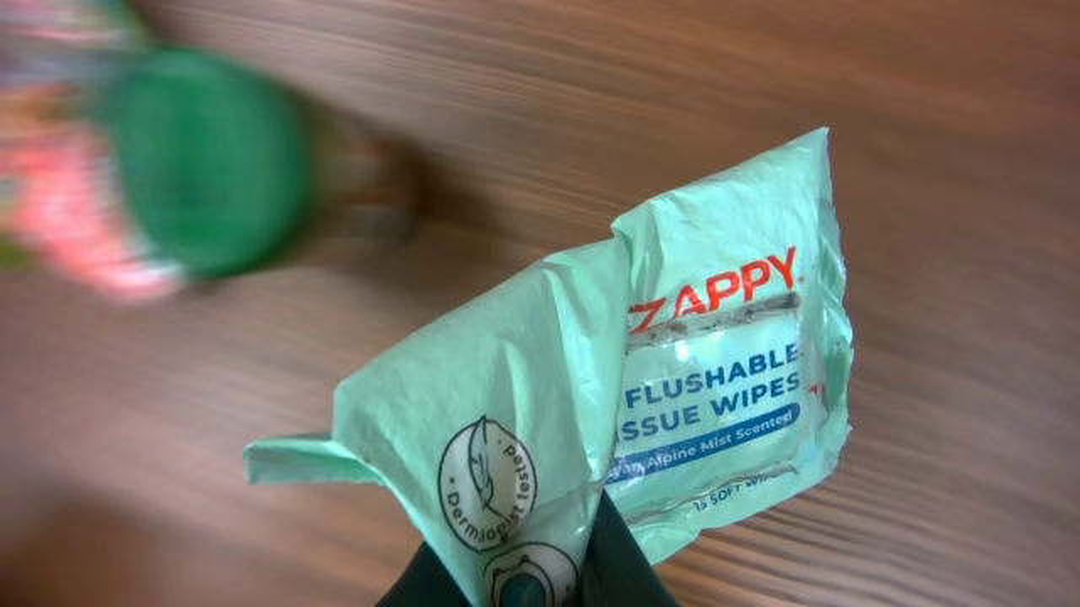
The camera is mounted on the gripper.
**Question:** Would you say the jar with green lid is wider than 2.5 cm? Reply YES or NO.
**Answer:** YES

